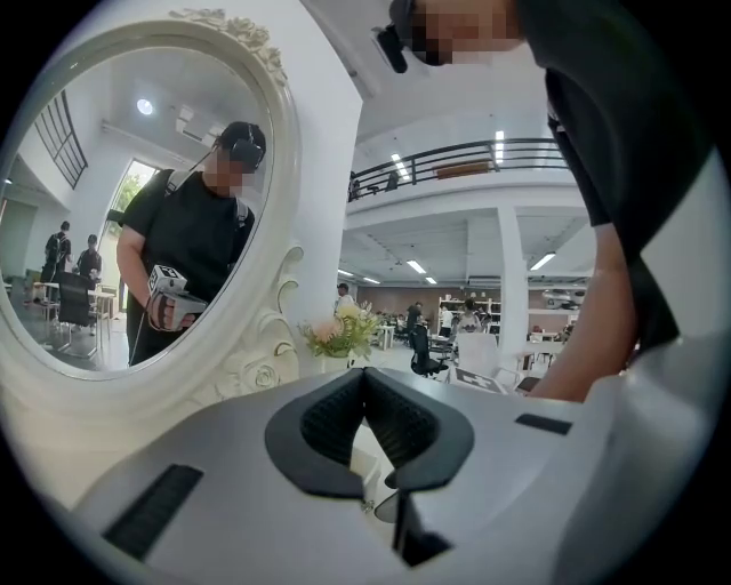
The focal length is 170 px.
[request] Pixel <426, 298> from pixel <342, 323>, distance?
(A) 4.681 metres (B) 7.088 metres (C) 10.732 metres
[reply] (A)
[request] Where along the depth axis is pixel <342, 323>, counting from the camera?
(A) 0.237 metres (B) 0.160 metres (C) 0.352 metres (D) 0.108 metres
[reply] (C)
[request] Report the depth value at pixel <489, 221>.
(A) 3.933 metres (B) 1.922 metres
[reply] (B)
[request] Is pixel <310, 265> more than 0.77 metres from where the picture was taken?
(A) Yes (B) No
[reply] (B)
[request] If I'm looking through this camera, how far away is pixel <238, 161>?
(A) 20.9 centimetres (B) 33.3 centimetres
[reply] (A)
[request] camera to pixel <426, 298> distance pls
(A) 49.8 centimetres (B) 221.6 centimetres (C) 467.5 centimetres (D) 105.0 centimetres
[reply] (C)
